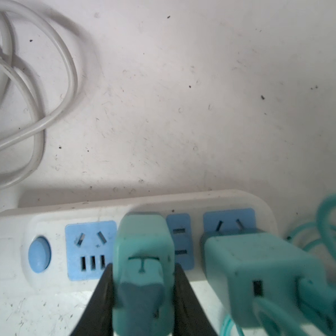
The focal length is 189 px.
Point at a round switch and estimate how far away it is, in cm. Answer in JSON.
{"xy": [40, 252], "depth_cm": 12.0}
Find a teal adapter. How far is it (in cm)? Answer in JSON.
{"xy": [262, 276], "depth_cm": 8.4}
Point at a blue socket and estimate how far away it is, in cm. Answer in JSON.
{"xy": [90, 249], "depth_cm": 12.1}
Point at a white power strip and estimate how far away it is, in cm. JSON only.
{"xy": [8, 241], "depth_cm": 12.0}
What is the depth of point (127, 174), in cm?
15.0
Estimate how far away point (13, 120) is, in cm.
15.2
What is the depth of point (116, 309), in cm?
6.6
